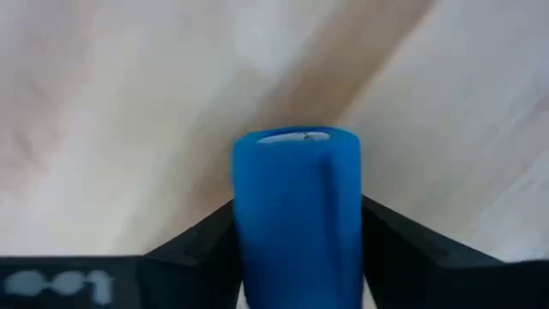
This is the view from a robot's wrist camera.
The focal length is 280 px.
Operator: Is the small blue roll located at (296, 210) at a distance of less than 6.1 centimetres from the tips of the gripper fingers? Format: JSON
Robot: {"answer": true}
